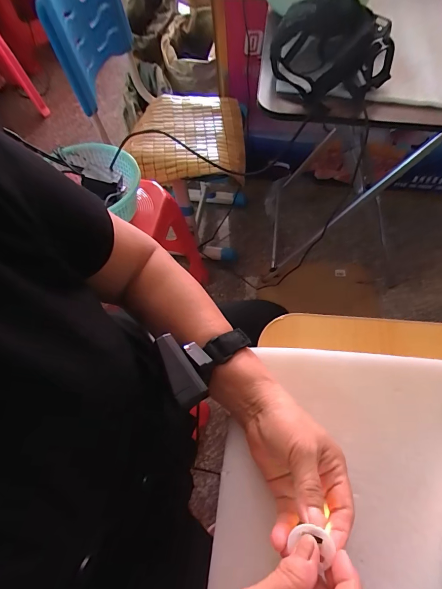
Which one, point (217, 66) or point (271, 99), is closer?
point (271, 99)

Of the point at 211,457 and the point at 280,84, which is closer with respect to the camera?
the point at 280,84

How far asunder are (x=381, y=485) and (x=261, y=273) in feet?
3.29

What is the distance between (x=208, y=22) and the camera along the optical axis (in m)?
1.46

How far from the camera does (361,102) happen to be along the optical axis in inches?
24.56

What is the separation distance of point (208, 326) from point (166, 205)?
0.66 m

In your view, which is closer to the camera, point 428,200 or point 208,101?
point 208,101

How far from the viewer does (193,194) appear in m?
1.51

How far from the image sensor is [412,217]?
1.33m

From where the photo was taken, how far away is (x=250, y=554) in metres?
0.26

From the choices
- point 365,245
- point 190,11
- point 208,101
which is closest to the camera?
point 208,101

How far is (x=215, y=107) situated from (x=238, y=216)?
1.377 feet

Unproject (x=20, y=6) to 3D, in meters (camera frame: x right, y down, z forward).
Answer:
(-1.080, -1.565, 2.127)

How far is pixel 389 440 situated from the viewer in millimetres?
296

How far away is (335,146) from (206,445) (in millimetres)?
1175

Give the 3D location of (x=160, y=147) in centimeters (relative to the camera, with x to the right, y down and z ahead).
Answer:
(-16.4, -41.8, 102.8)

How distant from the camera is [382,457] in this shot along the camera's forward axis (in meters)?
0.29

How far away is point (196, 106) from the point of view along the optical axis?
1171 mm

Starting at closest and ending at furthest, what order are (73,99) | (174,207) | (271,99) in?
(271,99)
(174,207)
(73,99)

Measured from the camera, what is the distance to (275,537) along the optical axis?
8.61 inches

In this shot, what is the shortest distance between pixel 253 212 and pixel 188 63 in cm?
60.0

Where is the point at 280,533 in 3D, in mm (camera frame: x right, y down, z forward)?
(45, 179, 219)

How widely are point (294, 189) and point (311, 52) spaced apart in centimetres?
78.8
